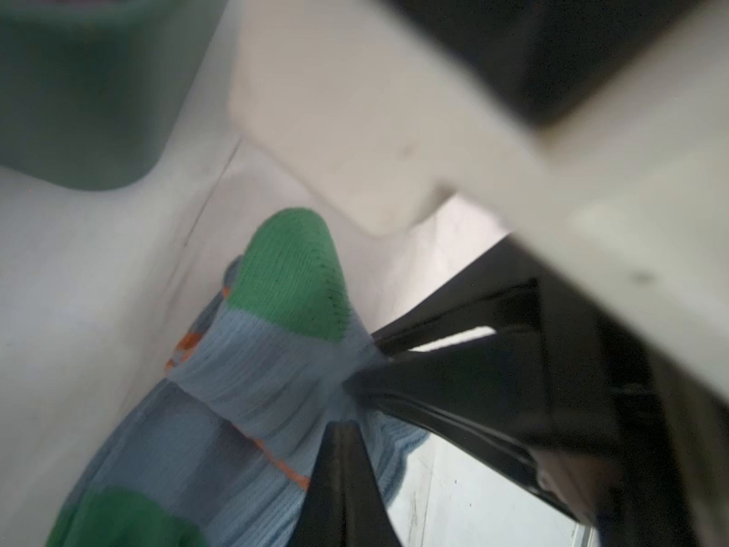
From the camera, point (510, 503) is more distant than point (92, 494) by 11.1 cm.
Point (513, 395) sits 6.6 cm from the camera.
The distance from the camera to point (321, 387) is 10.7 cm.
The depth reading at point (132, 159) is 9.5 cm.
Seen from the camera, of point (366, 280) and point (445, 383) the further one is point (366, 280).
